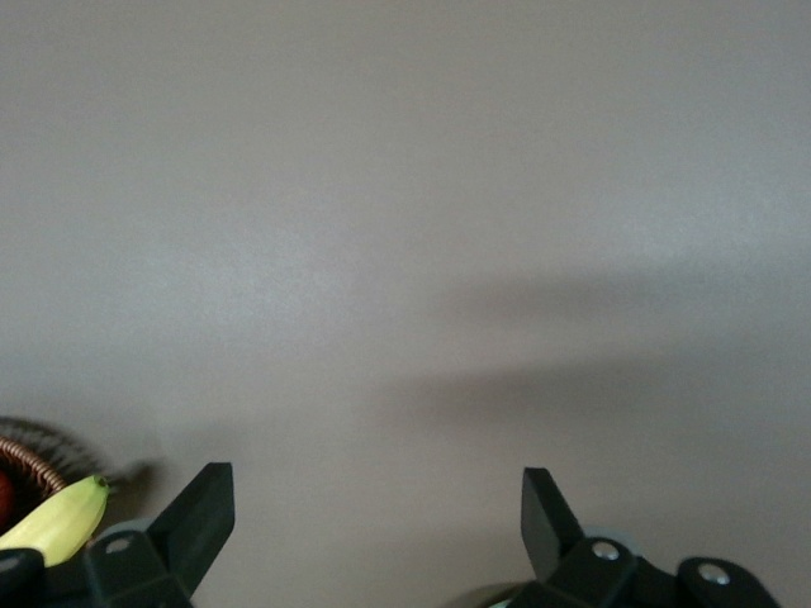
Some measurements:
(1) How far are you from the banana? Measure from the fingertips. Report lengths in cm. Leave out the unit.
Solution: 26.1
